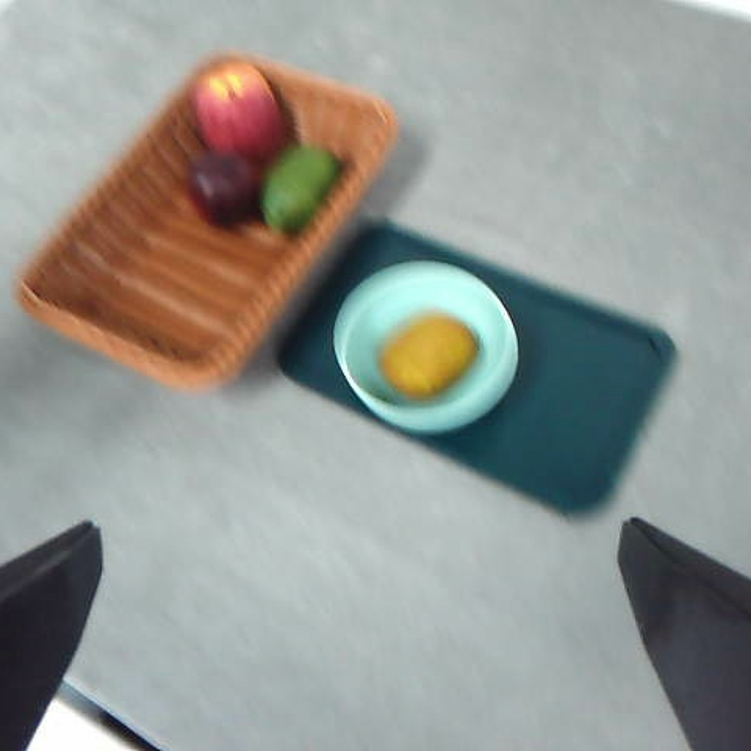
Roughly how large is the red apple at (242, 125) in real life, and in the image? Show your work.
True size ≈ 8.3 cm
Edge pixels: (218, 68), (258, 162)
Size in the image = √((258 − 218)² + (162 − 68)²) = 102 px
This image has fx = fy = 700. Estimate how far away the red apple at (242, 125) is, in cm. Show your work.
Depth = focal length × true size / size in the image = 700 × 8.3 / 102 = 57.0 cm
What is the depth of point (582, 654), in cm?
43.9
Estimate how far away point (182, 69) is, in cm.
69.9
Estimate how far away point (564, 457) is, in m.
0.49
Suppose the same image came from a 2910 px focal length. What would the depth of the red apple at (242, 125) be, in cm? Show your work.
Depth = focal length × true size / size in the image = 2910 × 8.3 / 102 = 236.8 cm
